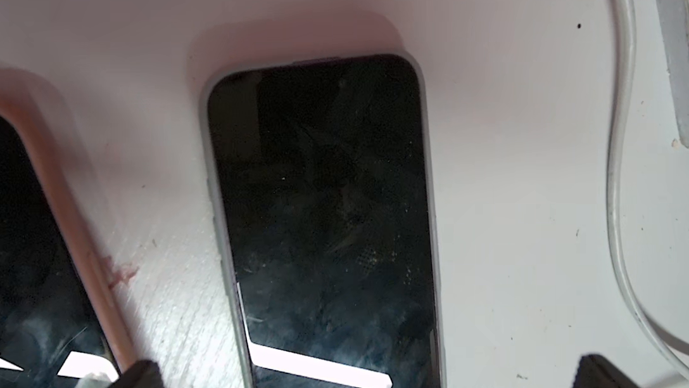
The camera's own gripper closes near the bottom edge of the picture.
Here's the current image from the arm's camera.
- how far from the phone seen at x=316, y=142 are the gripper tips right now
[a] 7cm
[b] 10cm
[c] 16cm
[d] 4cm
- [a]
